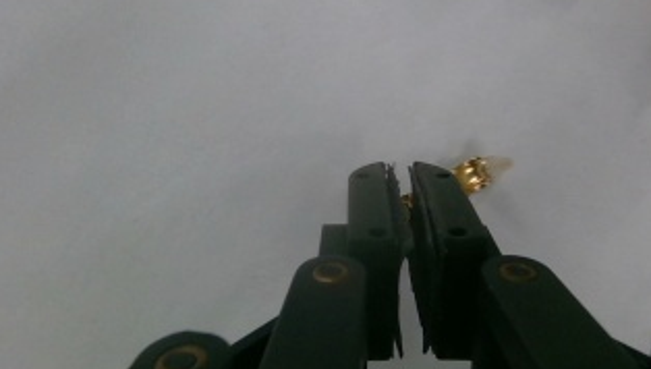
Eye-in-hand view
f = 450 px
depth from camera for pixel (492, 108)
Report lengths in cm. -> About 13.2 cm.
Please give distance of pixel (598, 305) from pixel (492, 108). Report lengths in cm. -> About 6.8 cm.
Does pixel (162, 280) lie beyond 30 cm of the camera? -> Nope.
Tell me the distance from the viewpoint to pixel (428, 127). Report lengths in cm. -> About 13.1 cm.
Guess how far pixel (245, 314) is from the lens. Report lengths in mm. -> About 128 mm.
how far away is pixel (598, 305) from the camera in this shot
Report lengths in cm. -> About 13.2 cm.
